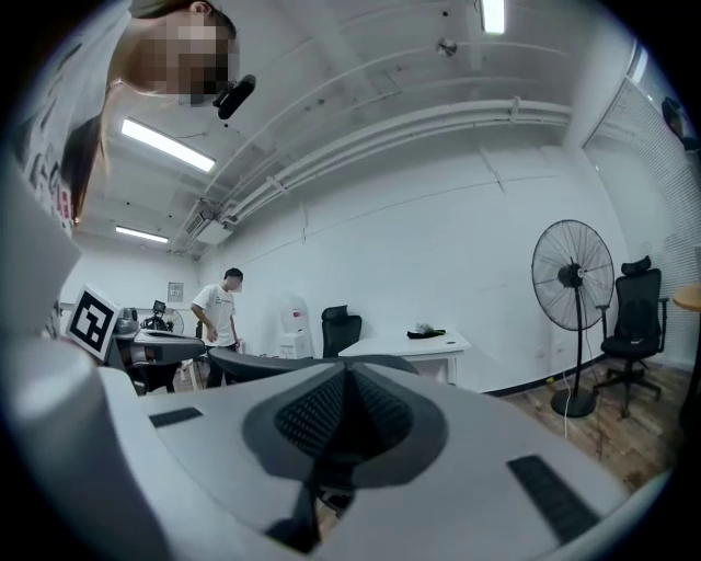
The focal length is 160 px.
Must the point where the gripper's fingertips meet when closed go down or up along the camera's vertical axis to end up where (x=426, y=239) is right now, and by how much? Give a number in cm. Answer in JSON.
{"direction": "up", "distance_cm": 46.3}

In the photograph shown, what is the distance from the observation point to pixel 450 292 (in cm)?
140.6

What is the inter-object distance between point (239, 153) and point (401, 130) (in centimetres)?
251.7

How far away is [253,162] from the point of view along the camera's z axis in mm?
2250

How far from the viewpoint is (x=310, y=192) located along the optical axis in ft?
7.635

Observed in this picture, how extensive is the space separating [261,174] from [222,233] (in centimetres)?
146.4

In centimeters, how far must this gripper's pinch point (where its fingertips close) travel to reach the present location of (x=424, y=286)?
157.6

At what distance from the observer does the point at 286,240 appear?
93.64 inches

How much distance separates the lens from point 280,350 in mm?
1802

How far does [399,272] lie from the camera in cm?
163.2

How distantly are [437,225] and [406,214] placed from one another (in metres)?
0.348

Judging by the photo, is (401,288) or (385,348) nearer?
(385,348)

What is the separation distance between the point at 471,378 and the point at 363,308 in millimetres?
1295

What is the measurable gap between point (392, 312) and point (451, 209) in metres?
1.233

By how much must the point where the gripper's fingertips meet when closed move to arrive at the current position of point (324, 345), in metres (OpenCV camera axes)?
(-0.298, 0.687, 1.664)

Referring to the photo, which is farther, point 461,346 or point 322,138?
point 322,138

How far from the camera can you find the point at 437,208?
153.9 centimetres

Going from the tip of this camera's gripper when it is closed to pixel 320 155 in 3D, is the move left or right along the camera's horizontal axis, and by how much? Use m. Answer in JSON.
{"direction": "left", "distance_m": 0.340}

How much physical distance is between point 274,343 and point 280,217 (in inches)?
79.07

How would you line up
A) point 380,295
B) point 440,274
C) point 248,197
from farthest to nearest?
1. point 248,197
2. point 380,295
3. point 440,274

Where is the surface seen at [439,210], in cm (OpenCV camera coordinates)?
(91.6, -72.1, 152.9)

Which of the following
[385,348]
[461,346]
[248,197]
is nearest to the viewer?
[461,346]

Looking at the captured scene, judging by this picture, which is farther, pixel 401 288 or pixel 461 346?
pixel 401 288

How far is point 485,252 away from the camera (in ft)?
4.282

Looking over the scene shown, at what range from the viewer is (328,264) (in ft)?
6.576

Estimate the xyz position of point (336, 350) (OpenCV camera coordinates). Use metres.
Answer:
(-0.160, 0.746, 1.673)

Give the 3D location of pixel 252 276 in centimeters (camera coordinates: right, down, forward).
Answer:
(-174.5, -5.9, 264.5)
